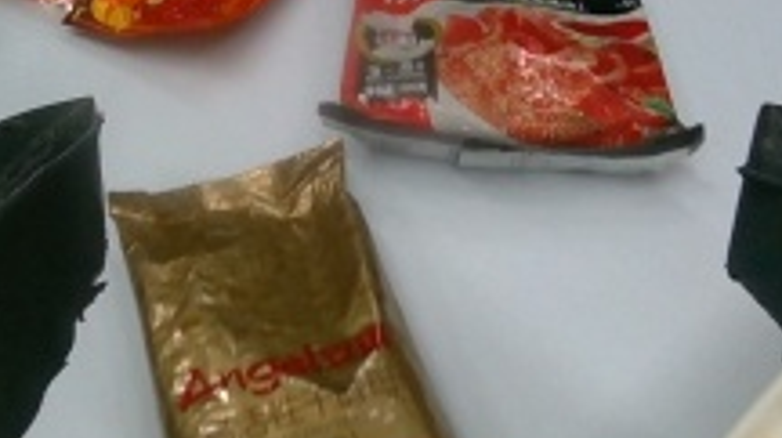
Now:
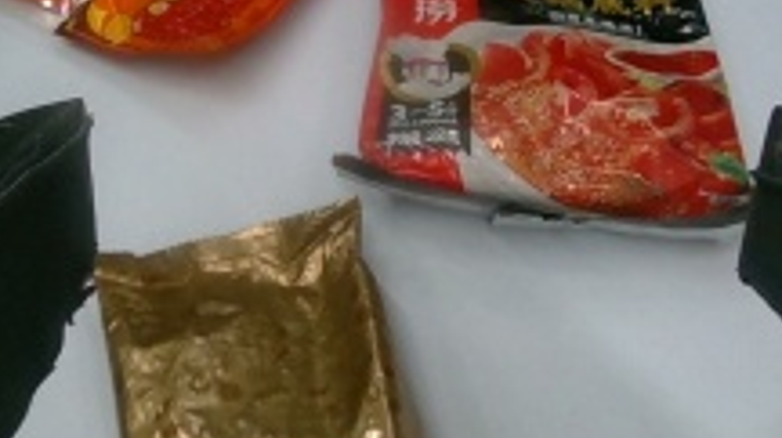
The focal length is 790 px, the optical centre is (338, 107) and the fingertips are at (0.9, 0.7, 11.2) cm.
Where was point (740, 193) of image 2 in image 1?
[668, 126]
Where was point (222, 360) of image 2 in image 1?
[230, 270]
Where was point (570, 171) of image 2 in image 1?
[523, 113]
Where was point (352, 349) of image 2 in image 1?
[342, 260]
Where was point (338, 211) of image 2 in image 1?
[324, 152]
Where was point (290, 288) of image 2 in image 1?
[285, 219]
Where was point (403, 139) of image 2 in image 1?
[379, 91]
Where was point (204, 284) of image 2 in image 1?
[209, 218]
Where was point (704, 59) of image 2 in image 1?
[636, 26]
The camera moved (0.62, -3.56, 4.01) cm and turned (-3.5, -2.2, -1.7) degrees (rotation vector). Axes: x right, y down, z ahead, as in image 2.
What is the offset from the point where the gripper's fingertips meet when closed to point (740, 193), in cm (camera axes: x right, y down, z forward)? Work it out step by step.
Match in image 1: (668, 126)
Lens distortion: small
With the camera's turn undone = (668, 126) rotated by (3.5, 2.2, 1.7) degrees = (704, 88)
Parallax in y = 88 - 193 = -105 px
Pixels from centre = 88 - 107 = -19 px
Depth = (focal length * move down - pixels from centre * move ahead) / parallax = (790 * (-3.56) - (-19) * 4.01) / (-105) = (-2812.4 - (-76.19)) / (-105) = -2736.21 / (-105) = 26.1 cm
Right of the camera = (x - centre x) * depth / focal length = (740 - 338) * 26.1 / 790 = 13.3 cm
Down from the camera = (y - centre y) * depth / focal length = (193 - 107) * 26.1 / 790 = 2.8 cm
From the fingertips = (right, down, depth) - fingertips = (13.3, 2.8, 26.1) - (0.9, 0.7, 11.2) = (12.4, 2.1, 14.9) cm
Between the fingers? no
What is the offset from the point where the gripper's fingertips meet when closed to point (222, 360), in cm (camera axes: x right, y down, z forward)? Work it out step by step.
Match in image 1: (230, 270)
Lens distortion: small
With the camera's turn undone = (230, 270) rotated by (3.5, 2.2, 1.7) degrees = (258, 217)
Parallax in y = 217 - 360 = -143 px
Pixels from centre = 217 - 107 = 110 px
Depth = (focal length * move down - pixels from centre * move ahead) / parallax = (790 * (-3.56) - 110 * 4.01) / (-143) = (-2812.4 - 441.1) / (-143) = -3253.5 / (-143) = 22.8 cm
Right of the camera = (x - centre x) * depth / focal length = (222 - 338) * 22.8 / 790 = -3.3 cm
Down from the camera = (y - centre y) * depth / focal length = (360 - 107) * 22.8 / 790 = 7.3 cm
From the fingertips = (right, down, depth) - fingertips = (-3.3, 7.3, 22.8) - (0.9, 0.7, 11.2) = (-4.2, 6.6, 11.6) cm
Between the fingers? no
